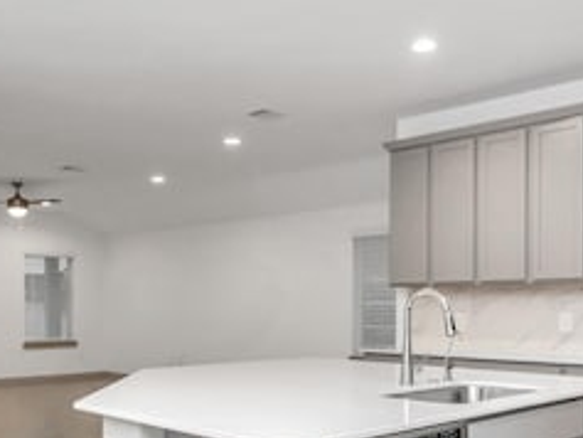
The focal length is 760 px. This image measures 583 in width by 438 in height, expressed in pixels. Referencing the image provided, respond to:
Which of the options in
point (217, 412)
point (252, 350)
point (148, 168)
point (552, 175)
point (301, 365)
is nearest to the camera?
point (217, 412)

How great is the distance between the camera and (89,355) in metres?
12.0

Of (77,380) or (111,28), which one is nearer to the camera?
(111,28)

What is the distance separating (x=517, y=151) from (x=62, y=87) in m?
3.08

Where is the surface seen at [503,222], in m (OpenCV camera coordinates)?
(1.39, 0.05, 5.17)

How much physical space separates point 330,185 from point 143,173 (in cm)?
212

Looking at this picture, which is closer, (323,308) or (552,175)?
(552,175)

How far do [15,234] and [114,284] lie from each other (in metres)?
1.87

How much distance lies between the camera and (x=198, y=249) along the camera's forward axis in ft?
36.4

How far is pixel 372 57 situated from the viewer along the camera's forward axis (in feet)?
15.8

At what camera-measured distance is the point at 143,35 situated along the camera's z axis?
14.3 feet

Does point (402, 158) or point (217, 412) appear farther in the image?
point (402, 158)

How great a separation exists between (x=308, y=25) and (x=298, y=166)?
4.03m

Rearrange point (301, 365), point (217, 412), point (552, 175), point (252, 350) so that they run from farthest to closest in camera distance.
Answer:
point (252, 350) → point (552, 175) → point (301, 365) → point (217, 412)

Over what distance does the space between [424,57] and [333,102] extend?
111 centimetres

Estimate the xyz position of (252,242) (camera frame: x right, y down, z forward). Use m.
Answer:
(-0.56, 0.35, 10.39)

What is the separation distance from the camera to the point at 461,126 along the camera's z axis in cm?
572

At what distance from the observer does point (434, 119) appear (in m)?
6.02

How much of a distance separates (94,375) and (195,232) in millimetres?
2999

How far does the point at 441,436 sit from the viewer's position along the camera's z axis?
2.16 metres

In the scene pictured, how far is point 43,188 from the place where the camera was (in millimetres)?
9631

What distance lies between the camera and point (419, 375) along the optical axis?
3.15m

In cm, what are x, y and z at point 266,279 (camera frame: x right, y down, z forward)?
(-35, 84, 1014)
